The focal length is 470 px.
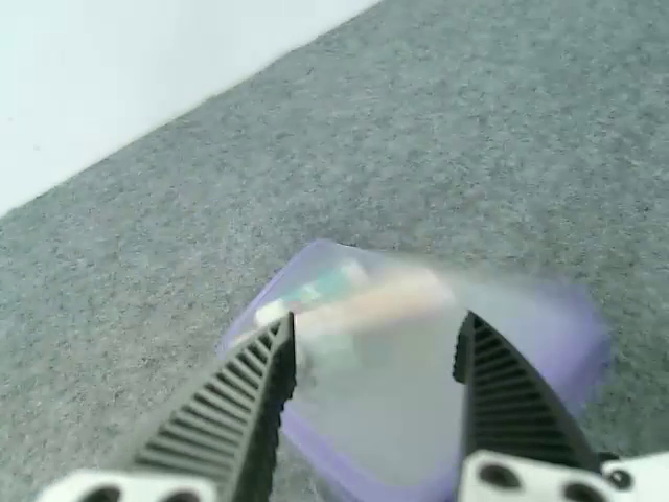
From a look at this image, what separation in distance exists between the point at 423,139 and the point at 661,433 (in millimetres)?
281

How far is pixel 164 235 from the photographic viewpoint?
0.40m

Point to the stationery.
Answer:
(361, 297)

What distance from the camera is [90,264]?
1.289 ft

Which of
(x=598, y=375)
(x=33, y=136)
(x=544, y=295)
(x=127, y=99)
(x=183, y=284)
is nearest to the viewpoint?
(x=598, y=375)

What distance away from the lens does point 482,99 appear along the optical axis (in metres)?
0.45

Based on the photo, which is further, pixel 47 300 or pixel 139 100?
pixel 139 100

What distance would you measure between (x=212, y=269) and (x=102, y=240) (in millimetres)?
107

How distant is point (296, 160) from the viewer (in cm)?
43.0

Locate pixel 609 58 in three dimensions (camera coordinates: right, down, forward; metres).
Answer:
(0.269, -0.189, 0.458)

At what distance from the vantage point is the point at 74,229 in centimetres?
41.4

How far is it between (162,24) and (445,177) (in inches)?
11.17

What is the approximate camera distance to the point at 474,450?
82 millimetres

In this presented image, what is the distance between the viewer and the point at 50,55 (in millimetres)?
379

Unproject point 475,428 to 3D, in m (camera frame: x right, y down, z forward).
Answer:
(0.026, 0.032, 0.088)

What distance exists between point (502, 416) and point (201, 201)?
36.7 cm

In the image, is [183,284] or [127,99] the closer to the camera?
[183,284]

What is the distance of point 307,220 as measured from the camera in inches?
15.51
